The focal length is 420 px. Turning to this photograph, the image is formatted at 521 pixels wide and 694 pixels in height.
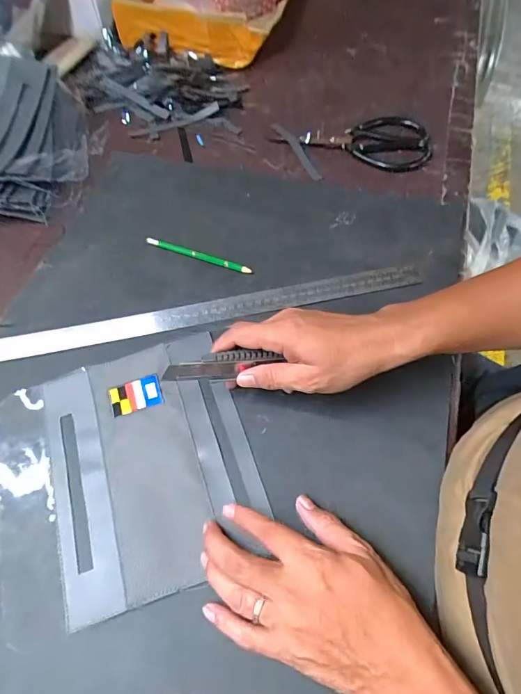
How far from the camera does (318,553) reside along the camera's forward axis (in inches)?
11.55

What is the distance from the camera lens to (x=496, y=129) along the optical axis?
184.4 cm

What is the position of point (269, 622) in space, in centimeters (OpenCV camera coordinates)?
(0.6, 19.1, 28.8)

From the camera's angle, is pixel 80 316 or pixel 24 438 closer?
pixel 24 438

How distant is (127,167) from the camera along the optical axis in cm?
60.0

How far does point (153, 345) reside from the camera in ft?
1.420

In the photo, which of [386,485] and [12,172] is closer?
[386,485]

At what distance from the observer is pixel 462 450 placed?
1.163 ft

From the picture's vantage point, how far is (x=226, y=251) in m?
0.491

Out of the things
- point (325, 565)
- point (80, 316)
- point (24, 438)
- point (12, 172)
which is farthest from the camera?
point (12, 172)

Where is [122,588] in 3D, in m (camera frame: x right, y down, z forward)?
(-0.109, 0.191, 0.329)

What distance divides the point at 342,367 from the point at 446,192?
351 millimetres

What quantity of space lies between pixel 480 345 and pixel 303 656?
271 mm

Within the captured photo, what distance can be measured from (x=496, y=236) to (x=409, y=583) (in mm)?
1242

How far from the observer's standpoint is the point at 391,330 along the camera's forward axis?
336 mm

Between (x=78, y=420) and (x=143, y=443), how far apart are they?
0.071 metres

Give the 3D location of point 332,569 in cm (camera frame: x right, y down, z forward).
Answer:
(4.9, 15.2, 28.5)

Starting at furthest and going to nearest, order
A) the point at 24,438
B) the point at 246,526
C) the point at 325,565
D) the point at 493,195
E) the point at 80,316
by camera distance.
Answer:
1. the point at 493,195
2. the point at 80,316
3. the point at 24,438
4. the point at 246,526
5. the point at 325,565

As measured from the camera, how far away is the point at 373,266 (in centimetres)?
48.0

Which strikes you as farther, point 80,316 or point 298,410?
point 80,316

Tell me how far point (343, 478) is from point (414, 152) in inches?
18.00

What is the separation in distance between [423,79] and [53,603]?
0.898 m

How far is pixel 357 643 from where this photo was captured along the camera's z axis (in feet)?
0.874
